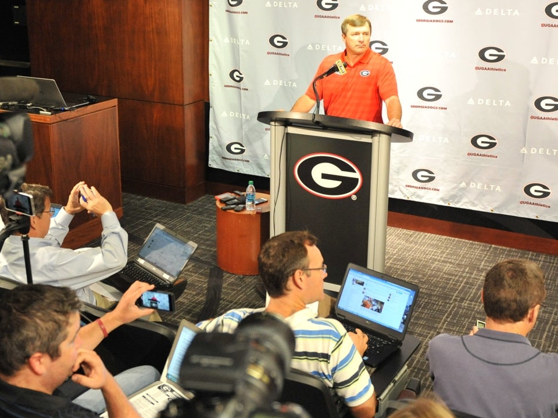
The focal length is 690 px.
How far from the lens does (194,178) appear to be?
633 cm

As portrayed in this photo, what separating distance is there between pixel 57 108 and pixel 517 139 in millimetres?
3380

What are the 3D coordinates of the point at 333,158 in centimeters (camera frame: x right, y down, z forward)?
(30, -28, 385)

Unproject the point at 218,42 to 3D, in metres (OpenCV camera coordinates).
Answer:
(-0.52, -1.43, 5.95)

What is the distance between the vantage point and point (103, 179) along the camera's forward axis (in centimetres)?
552

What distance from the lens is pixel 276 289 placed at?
89.2 inches

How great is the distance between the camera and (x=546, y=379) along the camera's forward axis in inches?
81.3

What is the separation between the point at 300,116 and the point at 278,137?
0.27 metres

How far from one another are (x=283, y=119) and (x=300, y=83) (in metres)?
1.86

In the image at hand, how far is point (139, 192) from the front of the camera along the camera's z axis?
21.2 ft

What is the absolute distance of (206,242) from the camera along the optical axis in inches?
213

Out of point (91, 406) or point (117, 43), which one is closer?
point (91, 406)

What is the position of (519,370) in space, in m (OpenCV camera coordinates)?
(0.73, 0.49, 2.08)

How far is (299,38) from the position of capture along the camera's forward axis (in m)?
5.57

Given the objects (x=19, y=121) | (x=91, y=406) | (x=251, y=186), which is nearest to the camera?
(x=19, y=121)

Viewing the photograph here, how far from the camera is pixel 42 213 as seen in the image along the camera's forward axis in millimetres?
3188

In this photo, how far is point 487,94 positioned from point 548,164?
2.22ft

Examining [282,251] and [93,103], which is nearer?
[282,251]

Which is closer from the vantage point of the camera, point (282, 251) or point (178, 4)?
point (282, 251)

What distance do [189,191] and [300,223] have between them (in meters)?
2.41

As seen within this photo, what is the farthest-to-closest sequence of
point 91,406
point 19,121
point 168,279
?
point 168,279, point 91,406, point 19,121

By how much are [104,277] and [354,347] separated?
5.07 feet

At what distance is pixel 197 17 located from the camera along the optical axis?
5.95m
